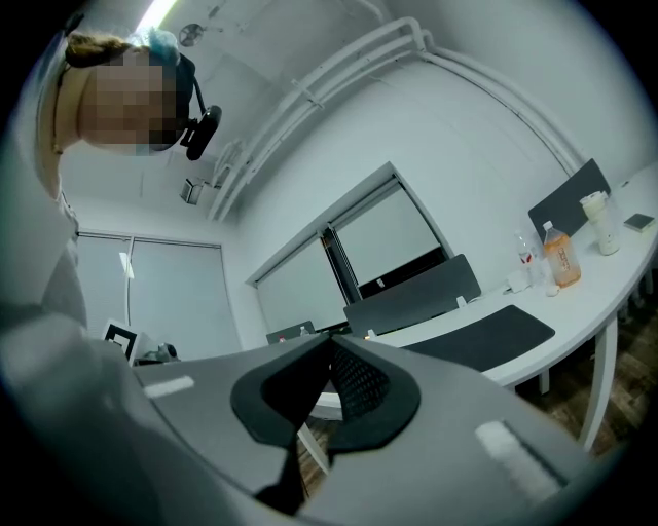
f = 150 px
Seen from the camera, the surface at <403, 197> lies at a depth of 106.5 cm.
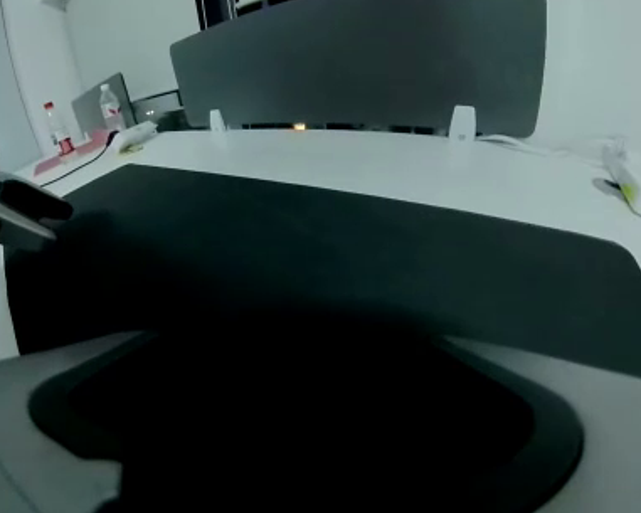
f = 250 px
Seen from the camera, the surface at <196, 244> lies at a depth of 20.7 cm.
